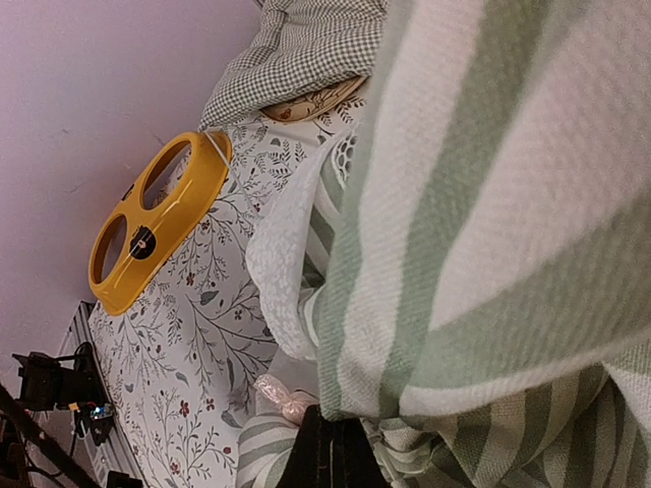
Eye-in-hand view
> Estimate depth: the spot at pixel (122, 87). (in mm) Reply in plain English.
The camera sees the spot at pixel (122, 87) at a depth of 504 mm.
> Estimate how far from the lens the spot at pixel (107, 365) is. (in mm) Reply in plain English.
Measured from the camera, the spot at pixel (107, 365) is 462 mm away.
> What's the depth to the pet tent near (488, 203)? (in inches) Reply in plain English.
The distance between the lens and the pet tent near (488, 203) is 1.9 in.
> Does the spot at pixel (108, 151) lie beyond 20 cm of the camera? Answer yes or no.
yes
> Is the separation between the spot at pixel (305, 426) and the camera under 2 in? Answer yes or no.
no
